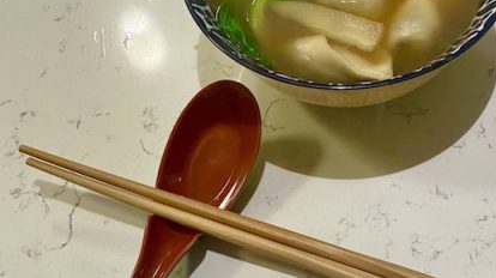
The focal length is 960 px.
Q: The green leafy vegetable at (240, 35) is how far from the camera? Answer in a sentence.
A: I'd say 19.7 in.
